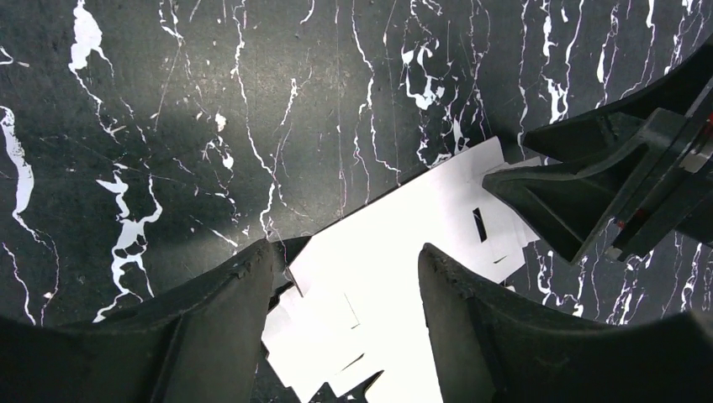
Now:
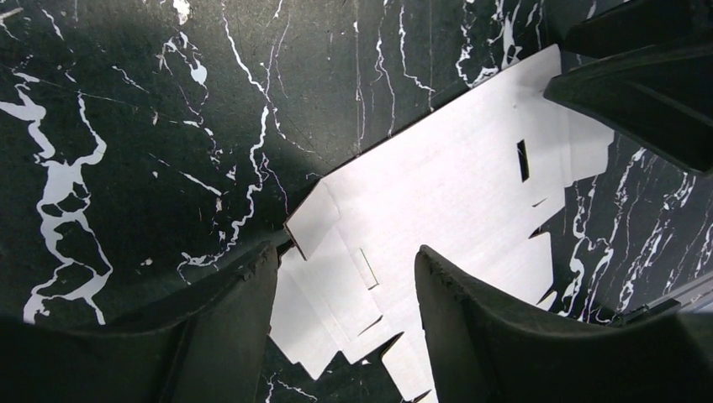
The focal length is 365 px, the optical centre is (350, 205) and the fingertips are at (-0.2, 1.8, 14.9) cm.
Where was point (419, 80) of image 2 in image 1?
[387, 163]
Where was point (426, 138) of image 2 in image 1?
[397, 205]
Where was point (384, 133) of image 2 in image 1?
[362, 202]
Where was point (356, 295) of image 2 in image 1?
[341, 332]
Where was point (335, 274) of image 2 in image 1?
[324, 313]
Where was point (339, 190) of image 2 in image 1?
[327, 245]
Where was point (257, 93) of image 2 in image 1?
[267, 174]
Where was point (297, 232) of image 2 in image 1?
[295, 274]
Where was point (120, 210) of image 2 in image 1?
[166, 255]
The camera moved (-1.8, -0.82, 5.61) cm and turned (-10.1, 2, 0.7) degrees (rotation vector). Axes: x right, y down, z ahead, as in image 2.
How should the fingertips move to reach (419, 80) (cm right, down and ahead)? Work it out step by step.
In image 1: (387, 163)
Lens distortion: small
Without the rotation = (387, 163) rotated by (10.1, -2, -0.7) degrees = (374, 96)
Shift in x = 374 - 419 = -45 px
Pixels from centre = 374 - 350 = 24 px
Depth = (focal length × move right - pixels from centre × move ahead) / shift = (365 × (-1.8) - 24 × 5.61) / (-45) = (-657 - 134.64) / (-45) = -791.64 / (-45) = 17.6 cm
Right of the camera = (x - centre x) × depth / focal length = (419 - 350) × 17.6 / 365 = 3.3 cm
Down from the camera = (y - centre y) × depth / focal length = (80 - 205) × 17.6 / 365 = -6.0 cm
From the fingertips = (right, down, depth) - fingertips = (3.3, -6.0, 17.6) - (-0.2, 1.8, 14.9) = (3.5, -7.8, 2.7) cm
Would closing now pinch that exact spot? no
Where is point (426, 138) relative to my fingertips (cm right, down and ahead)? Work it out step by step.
In image 1: (397, 205)
Lens distortion: small
Without the rotation = (397, 205) rotated by (10.1, -2, -0.7) degrees = (384, 140)
Shift in x = 384 - 426 = -42 px
Pixels from centre = 384 - 350 = 34 px
Depth = (focal length × move right - pixels from centre × move ahead) / shift = (365 × (-1.8) - 34 × 5.61) / (-42) = (-657 - 190.74) / (-42) = -847.74 / (-42) = 20.2 cm
Right of the camera = (x - centre x) × depth / focal length = (426 - 350) × 20.2 / 365 = 4.2 cm
Down from the camera = (y - centre y) × depth / focal length = (138 - 205) × 20.2 / 365 = -3.7 cm
From the fingertips = (right, down, depth) - fingertips = (4.2, -3.7, 20.2) - (-0.2, 1.8, 14.9) = (4.4, -5.5, 5.3) cm
Would closing now pinch that exact spot? no
